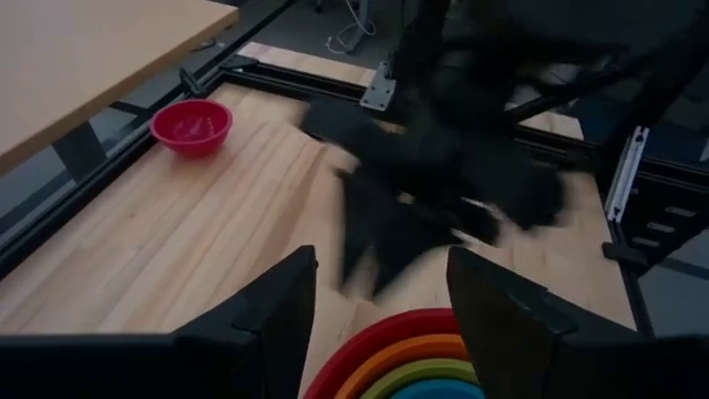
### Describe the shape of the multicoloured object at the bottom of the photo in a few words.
Nested arches, like a rainbow

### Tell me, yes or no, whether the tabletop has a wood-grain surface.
Yes, it does.

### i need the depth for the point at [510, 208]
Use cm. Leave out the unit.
18.0

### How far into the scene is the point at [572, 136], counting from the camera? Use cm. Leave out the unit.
68.6

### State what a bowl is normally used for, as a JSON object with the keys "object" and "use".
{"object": "bowl", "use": "holding food or small items"}

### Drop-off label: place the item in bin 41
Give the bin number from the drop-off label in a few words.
Bin 41

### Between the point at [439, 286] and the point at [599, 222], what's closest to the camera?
point at [439, 286]

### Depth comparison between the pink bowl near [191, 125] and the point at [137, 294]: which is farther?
pink bowl near [191, 125]

